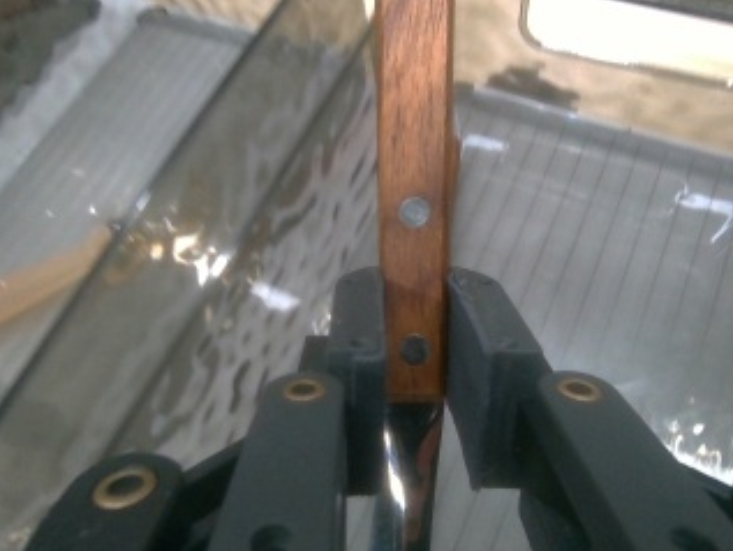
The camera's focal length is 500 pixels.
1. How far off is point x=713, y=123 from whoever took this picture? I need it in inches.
Point x=713, y=123 appears at a camera distance of 7.6 in.
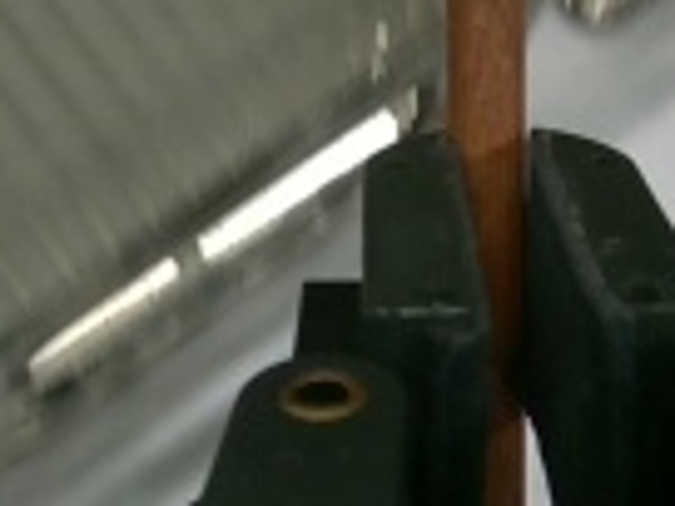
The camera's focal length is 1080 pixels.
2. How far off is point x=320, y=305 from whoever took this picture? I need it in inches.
Point x=320, y=305 appears at a camera distance of 3.6 in.
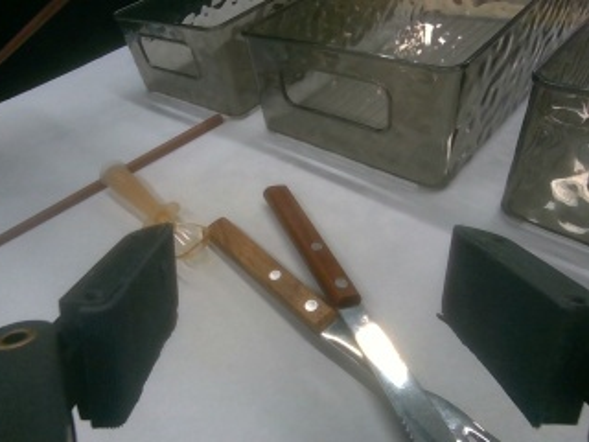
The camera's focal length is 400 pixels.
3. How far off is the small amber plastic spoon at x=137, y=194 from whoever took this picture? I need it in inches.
The small amber plastic spoon at x=137, y=194 appears at a camera distance of 10.7 in.
